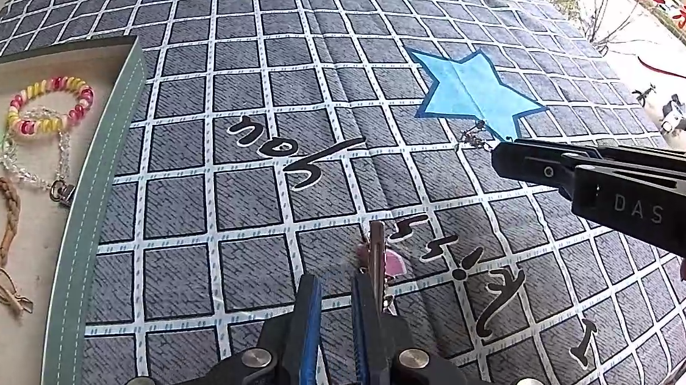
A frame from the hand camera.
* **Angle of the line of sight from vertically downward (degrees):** 36°
